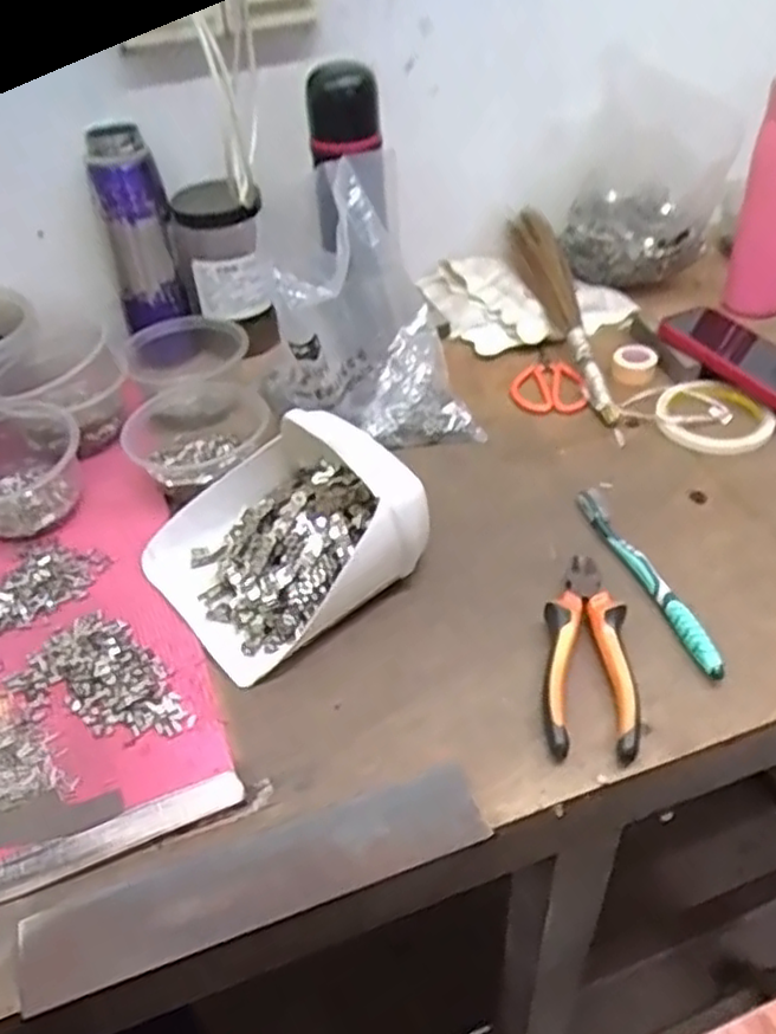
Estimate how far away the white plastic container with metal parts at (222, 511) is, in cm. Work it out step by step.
Edges: (193, 633), (393, 454)
Actual size parallel to the image plane ≈ 18.9 cm
Size in the image = √((393 - 193)² + (633 - 454)²) = 268 px
Focal length ≈ 820 px
Depth = focal length · actual size / size in the image = 820 · 18.9 / 268 = 57.8 cm
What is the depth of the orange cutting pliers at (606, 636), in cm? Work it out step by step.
Edges: (568, 567), (568, 752)
Actual size parallel to the image plane ≈ 11.9 cm
Size in the image = 752 - 567 = 185 px
Depth = focal length · actual size / size in the image = 820 · 11.9 / 185 = 52.7 cm
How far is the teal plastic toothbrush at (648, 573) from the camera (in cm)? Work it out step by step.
Edges: (582, 490), (723, 677)
Actual size parallel to the image plane ≈ 16.5 cm
Size in the image = √((723 - 582)² + (677 - 490)²) = 234 px
Depth = focal length · actual size / size in the image = 820 · 16.5 / 234 = 57.8 cm
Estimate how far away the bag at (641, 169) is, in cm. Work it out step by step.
Edges: (677, 79), (621, 289)
Actual size parallel to the image plane ≈ 22.3 cm
Size in the image = √((677 - 621)² + (289 - 79)²) = 217 px
Depth = focal length · actual size / size in the image = 820 · 22.3 / 217 = 84.3 cm
